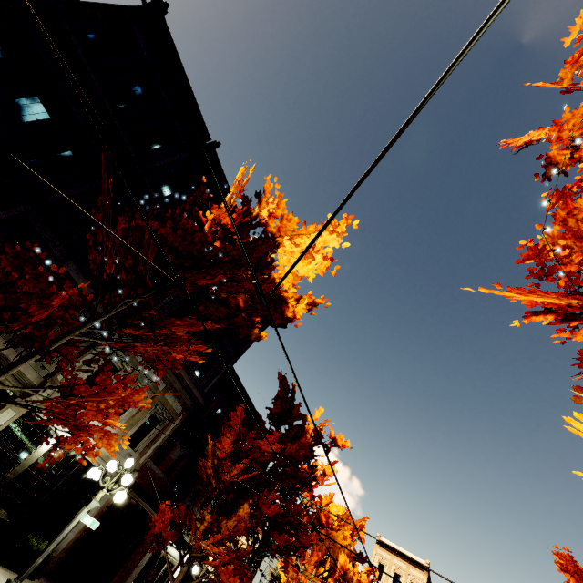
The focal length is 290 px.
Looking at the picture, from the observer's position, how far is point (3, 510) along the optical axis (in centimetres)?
859

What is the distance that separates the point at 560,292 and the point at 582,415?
398cm

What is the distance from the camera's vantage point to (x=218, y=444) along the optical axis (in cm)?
1127

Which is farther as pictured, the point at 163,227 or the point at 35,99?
the point at 35,99

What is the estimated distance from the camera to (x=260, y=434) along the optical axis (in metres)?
13.6

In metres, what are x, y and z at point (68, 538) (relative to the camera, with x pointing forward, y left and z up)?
(10.22, 7.81, -8.67)

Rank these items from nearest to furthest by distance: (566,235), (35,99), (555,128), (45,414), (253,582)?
(566,235), (45,414), (555,128), (35,99), (253,582)

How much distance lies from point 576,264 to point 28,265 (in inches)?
387

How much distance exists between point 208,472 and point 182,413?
310 centimetres

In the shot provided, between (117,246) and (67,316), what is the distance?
3.79m

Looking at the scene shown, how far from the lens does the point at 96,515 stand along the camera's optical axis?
10828 mm

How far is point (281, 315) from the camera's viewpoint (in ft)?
26.6

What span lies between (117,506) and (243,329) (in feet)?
32.2

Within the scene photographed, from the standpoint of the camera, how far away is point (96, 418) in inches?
259

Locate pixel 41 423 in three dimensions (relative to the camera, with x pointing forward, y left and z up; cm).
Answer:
(528, 453, -238)

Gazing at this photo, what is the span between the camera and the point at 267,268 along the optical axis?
26.2ft

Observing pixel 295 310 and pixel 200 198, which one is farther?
pixel 200 198

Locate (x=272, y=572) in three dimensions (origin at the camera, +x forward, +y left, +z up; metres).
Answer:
(32.31, 2.07, -31.15)

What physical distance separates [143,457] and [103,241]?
951 cm

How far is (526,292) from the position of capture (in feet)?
14.6

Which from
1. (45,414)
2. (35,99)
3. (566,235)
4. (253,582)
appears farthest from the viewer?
(253,582)

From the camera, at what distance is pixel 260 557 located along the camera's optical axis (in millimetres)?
14523

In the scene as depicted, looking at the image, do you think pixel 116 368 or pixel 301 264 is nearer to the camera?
pixel 301 264
